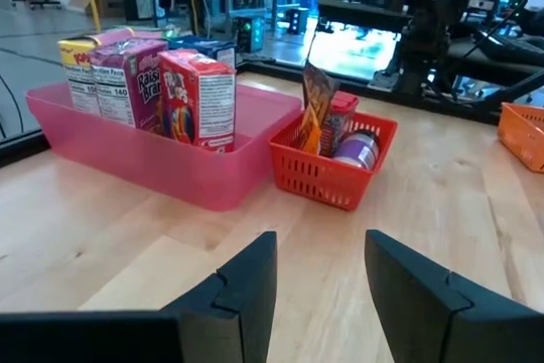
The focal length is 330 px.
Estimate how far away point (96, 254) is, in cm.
25.6
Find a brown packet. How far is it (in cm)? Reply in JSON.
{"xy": [320, 86], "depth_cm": 29.8}
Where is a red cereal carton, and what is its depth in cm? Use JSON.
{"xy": [197, 79], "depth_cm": 27.1}
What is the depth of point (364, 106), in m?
0.64
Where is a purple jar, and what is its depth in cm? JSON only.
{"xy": [359, 150], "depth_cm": 34.8}
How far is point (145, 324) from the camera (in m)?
0.04
